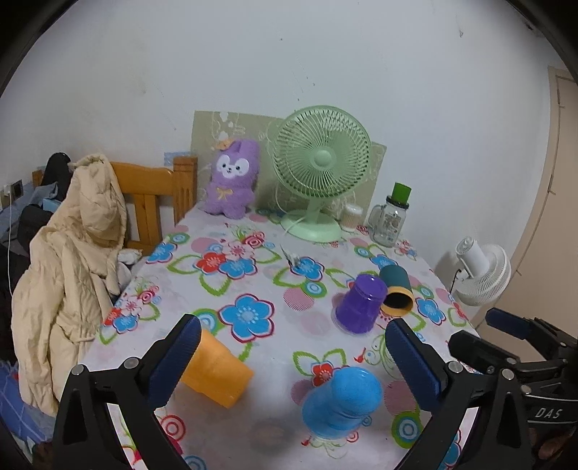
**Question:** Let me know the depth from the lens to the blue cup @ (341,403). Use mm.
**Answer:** roughly 153 millimetres

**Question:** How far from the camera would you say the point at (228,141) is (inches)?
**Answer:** roughly 21.9 inches

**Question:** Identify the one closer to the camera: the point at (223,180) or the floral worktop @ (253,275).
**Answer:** the floral worktop @ (253,275)

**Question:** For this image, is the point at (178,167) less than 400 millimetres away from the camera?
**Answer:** no

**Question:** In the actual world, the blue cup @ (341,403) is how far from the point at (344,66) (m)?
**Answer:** roughly 0.747 metres

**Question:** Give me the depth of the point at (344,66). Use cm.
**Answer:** roughly 46.6 centimetres

